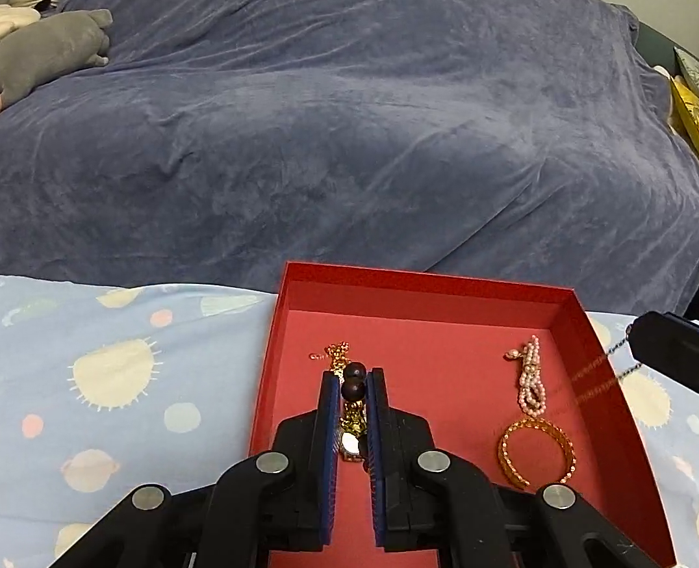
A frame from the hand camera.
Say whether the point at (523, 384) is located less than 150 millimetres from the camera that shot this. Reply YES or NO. NO
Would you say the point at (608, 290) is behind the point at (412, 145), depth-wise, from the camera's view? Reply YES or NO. YES
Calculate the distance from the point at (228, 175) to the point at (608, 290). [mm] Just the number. 851
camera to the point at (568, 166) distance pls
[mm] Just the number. 723
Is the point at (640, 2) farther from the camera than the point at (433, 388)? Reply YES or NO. YES
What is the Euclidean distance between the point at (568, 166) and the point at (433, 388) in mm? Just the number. 675
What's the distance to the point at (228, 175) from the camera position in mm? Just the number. 667
